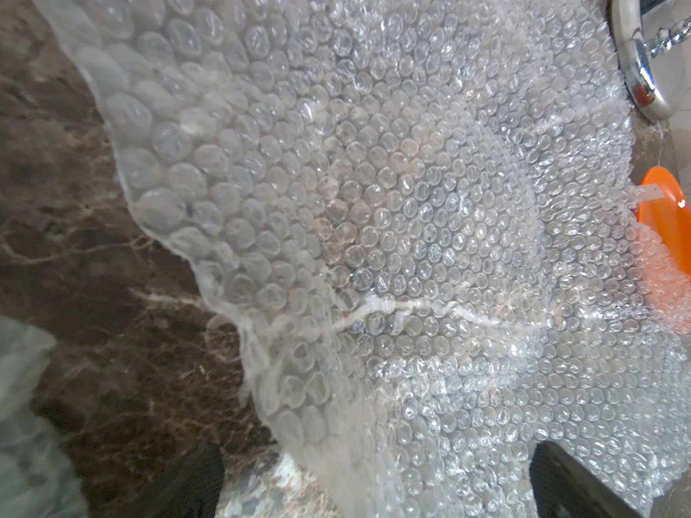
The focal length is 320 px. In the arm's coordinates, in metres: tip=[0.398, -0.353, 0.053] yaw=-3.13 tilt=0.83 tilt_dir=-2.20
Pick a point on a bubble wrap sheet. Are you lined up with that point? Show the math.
Bubble wrap sheet: pixel (373, 159)
Where the gripper would land if lowered vertically: (324, 430)
Error right in the picture: about 0.021 m
Error up in the picture: about 0.113 m
Picture right, in the arm's axes = (cos(yaw), sin(yaw)) = (cos(-3.13), sin(-3.13)) = (-1.000, -0.012)
Picture up, in the arm's axes = (-sin(yaw), cos(yaw)) = (0.012, -1.000)
Move = error right * picture right + error up * picture up = 0.021 * (-1.000, -0.012) + 0.113 * (0.012, -1.000) = (-0.020, -0.113) m
Target = tip + move = (0.398, -0.353) + (-0.020, -0.113) = (0.378, -0.466) m
Distance to move = sqrt((-0.020)^2 + (-0.113)^2) = 0.115 m
Lined up (within 0.02 m)? 0.115 >= 0.02, so no
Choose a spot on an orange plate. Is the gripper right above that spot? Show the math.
Orange plate: pixel (664, 214)
Where the gripper would land if lowered vertically: (324, 430)
Error right in the picture: about 0.363 m
Error up in the picture: about 0.149 m
Picture right, in the arm's axes = (cos(yaw), sin(yaw)) = (cos(-3.13), sin(-3.13)) = (-1.000, -0.012)
Picture up, in the arm's axes = (-sin(yaw), cos(yaw)) = (0.012, -1.000)
Move = error right * picture right + error up * picture up = 0.363 * (-1.000, -0.012) + 0.149 * (0.012, -1.000) = (-0.361, -0.153) m
Target = tip + move = (0.398, -0.353) + (-0.361, -0.153) = (0.037, -0.506) m
Distance to move = sqrt((-0.361)^2 + (-0.153)^2) = 0.392 m
Lined up (within 0.02 m)? 0.392 >= 0.02, so no
